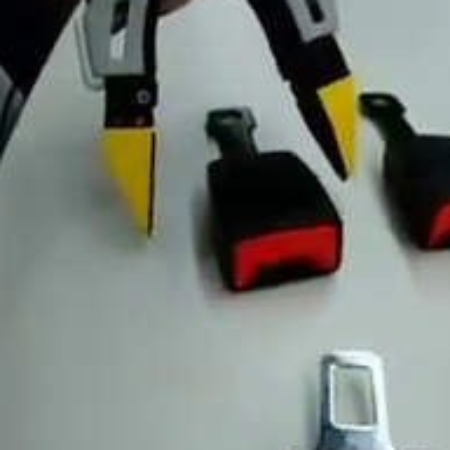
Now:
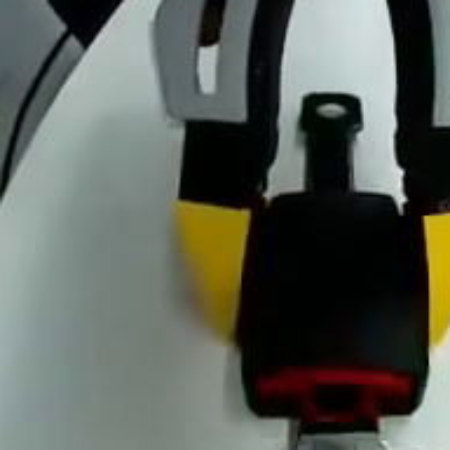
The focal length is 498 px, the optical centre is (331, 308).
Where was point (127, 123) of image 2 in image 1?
[79, 140]
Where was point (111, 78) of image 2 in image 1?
[56, 112]
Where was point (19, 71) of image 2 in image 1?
out of view
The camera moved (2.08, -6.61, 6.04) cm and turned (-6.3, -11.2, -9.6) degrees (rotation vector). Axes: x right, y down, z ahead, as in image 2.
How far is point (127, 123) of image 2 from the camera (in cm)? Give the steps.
Same point in image 1: (79, 140)
Lens distortion: too large to triangulate
Depth by eye ≈ 23.0 cm
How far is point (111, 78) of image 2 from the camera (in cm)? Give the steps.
Same point in image 1: (56, 112)
Lens distortion: too large to triangulate
Depth by eye ≈ 25.5 cm
